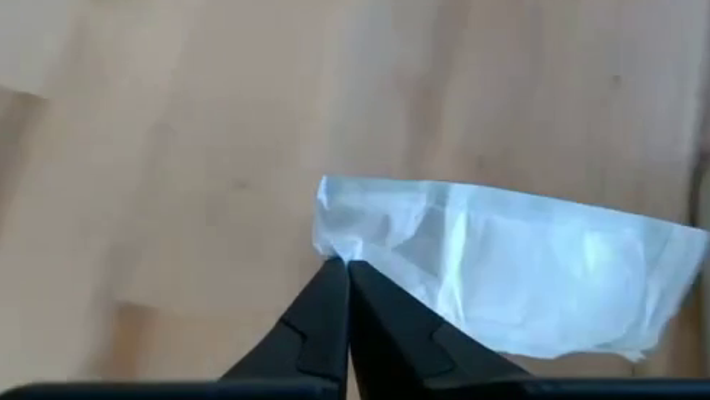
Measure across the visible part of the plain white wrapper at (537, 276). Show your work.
True size ≈ 12.1 cm
Endpoints: (315, 237), (681, 302)
Size in pixels = √((681 - 315)² + (302 - 237)²) = 372 px
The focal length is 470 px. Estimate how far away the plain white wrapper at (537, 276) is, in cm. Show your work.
Distance from the camera = focal length · true size / size in pixels = 470 · 12.1 / 372 = 15.3 cm
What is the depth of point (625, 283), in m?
0.150
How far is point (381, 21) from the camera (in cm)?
16.4
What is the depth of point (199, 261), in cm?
14.8
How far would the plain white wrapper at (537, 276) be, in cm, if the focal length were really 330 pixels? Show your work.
Distance from the camera = focal length · true size / size in pixels = 330 · 12.1 / 372 = 10.7 cm
